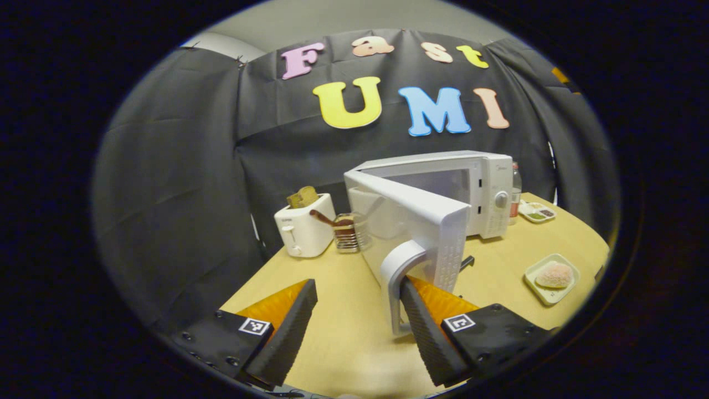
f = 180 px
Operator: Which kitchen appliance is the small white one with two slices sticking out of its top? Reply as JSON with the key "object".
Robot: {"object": "toaster"}
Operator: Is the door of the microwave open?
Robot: Yes, it is open.
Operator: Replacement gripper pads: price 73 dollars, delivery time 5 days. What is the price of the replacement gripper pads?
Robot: The replacement gripper pads cost 73 dollars.
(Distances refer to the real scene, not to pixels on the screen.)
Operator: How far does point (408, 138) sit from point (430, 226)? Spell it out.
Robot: seventy-eight centimetres
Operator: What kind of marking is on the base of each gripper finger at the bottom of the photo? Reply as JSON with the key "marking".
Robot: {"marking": "black-and-white square marker"}
